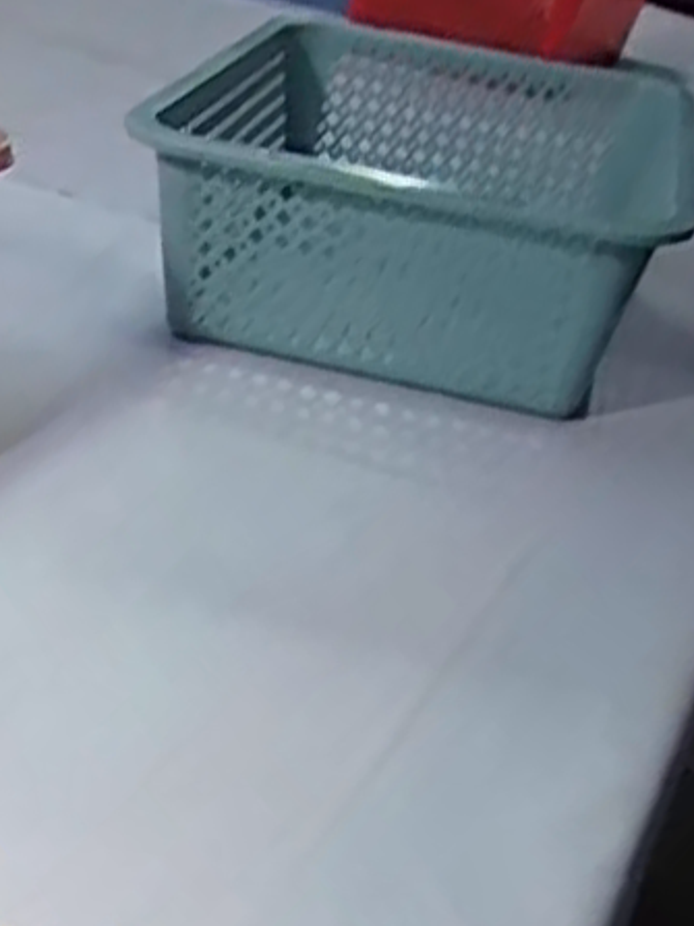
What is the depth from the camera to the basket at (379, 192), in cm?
87.7
